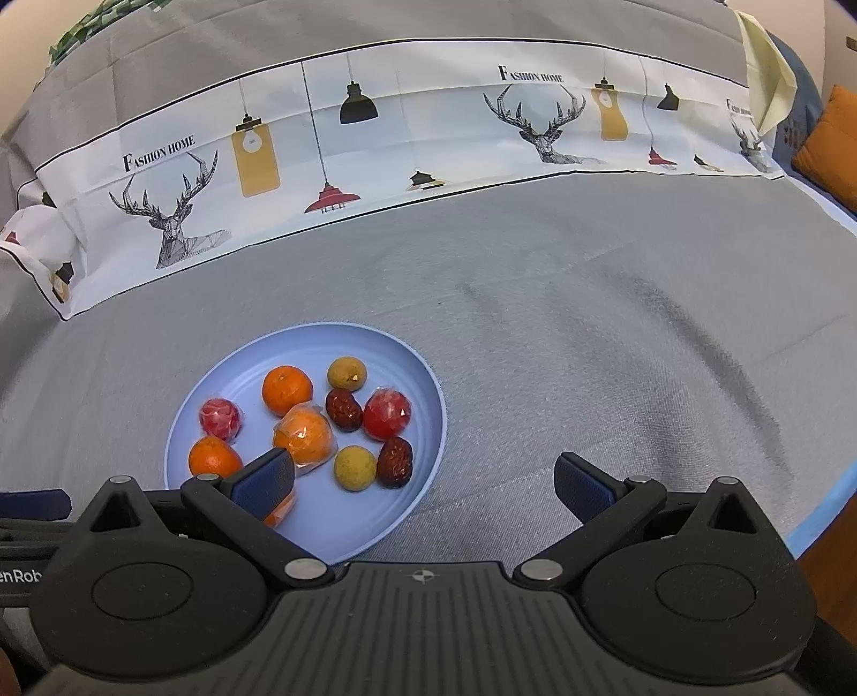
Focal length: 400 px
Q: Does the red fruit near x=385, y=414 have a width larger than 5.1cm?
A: No
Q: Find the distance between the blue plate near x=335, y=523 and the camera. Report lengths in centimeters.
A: 21.7cm
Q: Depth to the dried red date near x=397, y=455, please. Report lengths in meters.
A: 0.228m
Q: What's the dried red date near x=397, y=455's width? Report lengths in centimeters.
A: 2.0cm
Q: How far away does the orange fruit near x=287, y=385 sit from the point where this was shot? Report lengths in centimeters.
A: 26.5cm
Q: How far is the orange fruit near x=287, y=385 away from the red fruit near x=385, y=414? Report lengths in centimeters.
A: 7.5cm
